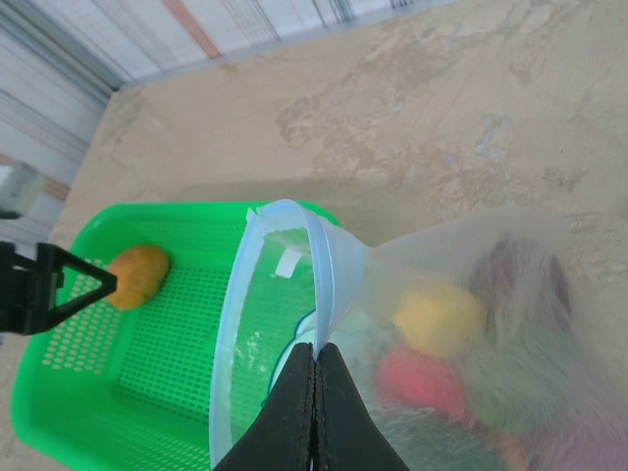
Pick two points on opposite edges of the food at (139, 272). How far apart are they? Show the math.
Physical size ≈ 7.6 cm
Edge pixels: (138, 306), (140, 245)
Size in the image = √((140 - 138)² + (306 - 245)²) = 61 px
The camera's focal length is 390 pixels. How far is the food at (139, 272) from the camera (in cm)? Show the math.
Distance from the camera = focal length × physical size / size in the image = 390 × 7.6 / 61 = 48.6 cm
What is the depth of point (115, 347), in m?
0.500
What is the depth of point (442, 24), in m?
0.488
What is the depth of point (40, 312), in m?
0.288
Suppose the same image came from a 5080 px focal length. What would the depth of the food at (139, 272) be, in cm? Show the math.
Distance from the camera = focal length × physical size / size in the image = 5080 × 7.6 / 61 = 632.9 cm
